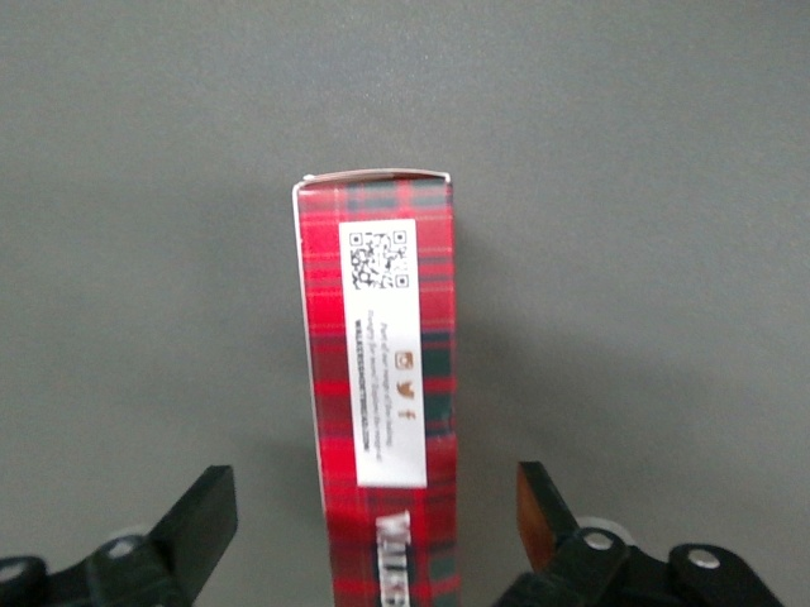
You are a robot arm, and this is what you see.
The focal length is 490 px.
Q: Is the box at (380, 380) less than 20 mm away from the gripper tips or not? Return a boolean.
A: False
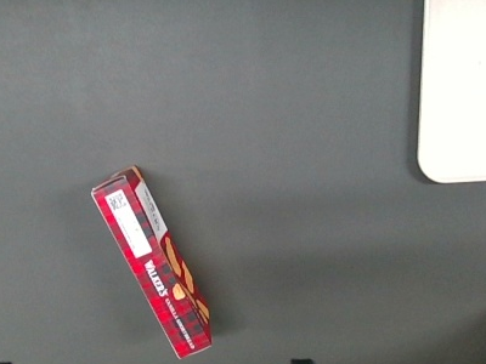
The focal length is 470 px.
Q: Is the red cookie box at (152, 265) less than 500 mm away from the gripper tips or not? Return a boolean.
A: True
